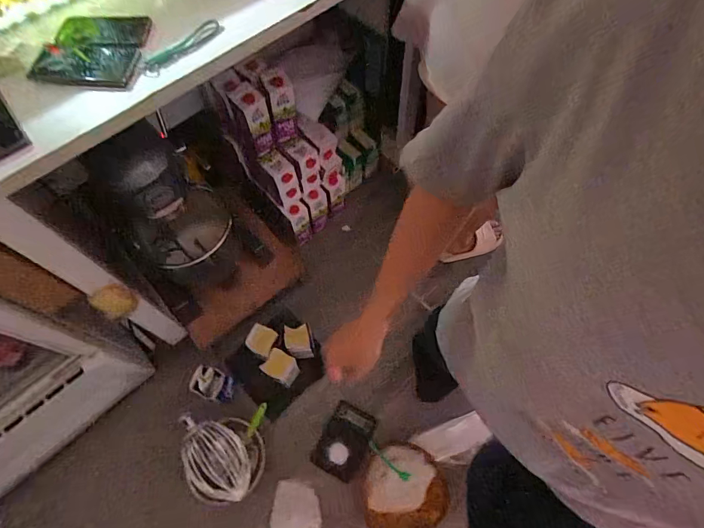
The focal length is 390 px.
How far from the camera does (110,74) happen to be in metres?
0.982

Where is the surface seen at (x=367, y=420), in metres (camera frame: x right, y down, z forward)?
(0.049, 0.488, 1.215)

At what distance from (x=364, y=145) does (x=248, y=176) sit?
50.8 centimetres

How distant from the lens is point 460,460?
3.746 feet

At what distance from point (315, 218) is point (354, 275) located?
31.5 centimetres

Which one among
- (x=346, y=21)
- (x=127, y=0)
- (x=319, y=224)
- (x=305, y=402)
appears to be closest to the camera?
(x=127, y=0)

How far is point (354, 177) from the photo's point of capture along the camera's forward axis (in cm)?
152.8

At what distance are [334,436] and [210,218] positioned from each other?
0.747 meters

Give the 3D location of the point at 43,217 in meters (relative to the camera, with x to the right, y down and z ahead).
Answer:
(-0.539, -0.081, 0.680)

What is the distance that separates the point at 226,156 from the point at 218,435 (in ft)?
2.697

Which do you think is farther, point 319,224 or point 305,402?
point 319,224

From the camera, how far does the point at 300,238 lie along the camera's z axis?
4.708 feet

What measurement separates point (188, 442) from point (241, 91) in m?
0.964

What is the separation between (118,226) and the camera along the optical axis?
2.768 feet

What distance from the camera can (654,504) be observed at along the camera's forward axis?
0.796 feet

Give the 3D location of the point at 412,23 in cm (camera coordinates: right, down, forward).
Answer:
(13.0, -51.5, 83.4)

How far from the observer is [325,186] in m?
1.383

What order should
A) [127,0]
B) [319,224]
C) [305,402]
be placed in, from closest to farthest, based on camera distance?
[127,0], [305,402], [319,224]

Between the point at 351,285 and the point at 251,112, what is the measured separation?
758 millimetres

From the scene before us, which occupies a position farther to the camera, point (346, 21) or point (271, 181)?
point (271, 181)

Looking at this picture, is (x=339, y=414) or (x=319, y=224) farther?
(x=319, y=224)

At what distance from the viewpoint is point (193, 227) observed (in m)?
1.093

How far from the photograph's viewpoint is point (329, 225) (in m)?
1.479
